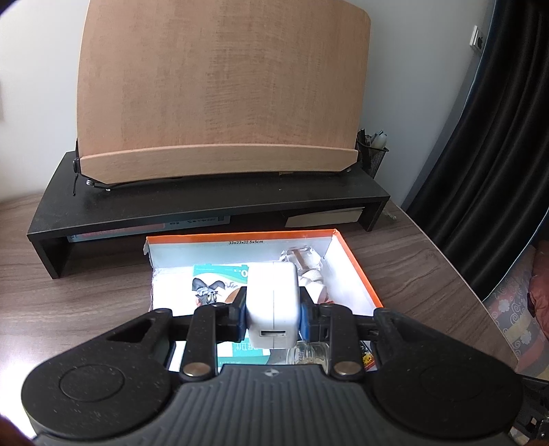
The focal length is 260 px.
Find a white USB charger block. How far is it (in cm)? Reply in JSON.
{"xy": [272, 302], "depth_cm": 12.5}
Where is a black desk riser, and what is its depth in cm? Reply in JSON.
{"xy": [206, 206], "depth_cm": 26.6}
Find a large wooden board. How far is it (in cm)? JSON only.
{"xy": [222, 90], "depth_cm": 26.3}
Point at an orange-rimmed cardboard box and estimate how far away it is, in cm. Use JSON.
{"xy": [357, 265], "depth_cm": 28.4}
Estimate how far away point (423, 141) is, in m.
0.662
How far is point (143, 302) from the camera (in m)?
0.246
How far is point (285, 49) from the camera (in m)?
0.263
